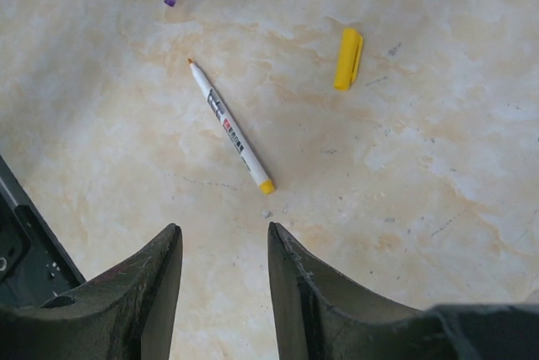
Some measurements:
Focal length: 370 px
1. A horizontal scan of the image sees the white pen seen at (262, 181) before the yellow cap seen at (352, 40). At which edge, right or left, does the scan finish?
Right
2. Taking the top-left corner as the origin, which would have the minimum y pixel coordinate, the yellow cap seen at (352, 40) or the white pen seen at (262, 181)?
The yellow cap
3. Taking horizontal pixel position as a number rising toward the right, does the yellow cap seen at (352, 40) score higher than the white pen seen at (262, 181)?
Yes
